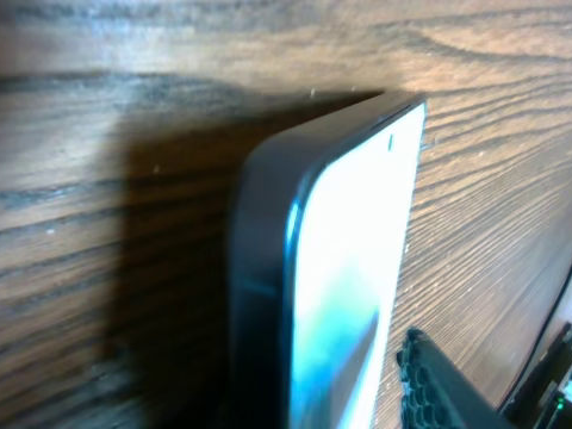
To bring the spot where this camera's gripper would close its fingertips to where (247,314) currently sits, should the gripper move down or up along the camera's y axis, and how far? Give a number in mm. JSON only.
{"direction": "up", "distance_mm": 20}

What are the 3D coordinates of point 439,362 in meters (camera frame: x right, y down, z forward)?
(0.030, 0.029, 0.072)

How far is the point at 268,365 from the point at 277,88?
0.049m

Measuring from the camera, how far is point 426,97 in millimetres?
104

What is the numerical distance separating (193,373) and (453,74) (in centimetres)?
10.5

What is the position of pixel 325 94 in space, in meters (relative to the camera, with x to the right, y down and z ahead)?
(0.009, -0.025, 0.082)

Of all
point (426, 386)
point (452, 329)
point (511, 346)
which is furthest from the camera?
point (511, 346)

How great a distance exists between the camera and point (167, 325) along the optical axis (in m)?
0.077

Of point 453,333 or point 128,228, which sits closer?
point 128,228

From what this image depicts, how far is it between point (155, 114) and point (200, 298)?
3.7cm

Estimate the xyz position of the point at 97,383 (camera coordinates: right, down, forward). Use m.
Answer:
(-0.033, 0.030, 0.072)

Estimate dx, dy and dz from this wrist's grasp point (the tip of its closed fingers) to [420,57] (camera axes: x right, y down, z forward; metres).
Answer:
(0.027, -0.074, 0.002)

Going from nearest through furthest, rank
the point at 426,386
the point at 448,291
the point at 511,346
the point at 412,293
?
the point at 426,386
the point at 412,293
the point at 448,291
the point at 511,346

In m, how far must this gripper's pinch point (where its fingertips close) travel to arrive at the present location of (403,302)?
0.057

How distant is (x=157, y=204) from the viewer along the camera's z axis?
2.64 inches

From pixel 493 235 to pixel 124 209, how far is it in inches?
6.73

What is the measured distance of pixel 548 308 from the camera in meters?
0.353

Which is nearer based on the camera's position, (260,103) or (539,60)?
(260,103)

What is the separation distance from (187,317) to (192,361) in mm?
12

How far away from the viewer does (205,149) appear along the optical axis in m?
0.069

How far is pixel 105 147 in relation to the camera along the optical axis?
0.193ft

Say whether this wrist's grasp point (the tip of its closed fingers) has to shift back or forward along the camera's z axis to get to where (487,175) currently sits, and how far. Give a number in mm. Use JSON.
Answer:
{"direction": "forward", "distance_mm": 55}

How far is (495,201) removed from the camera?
0.165 meters

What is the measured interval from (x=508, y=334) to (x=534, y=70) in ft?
0.685

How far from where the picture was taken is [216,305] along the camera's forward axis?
0.272 ft

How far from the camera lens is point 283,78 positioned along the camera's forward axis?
0.073m

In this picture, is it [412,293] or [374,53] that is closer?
[374,53]
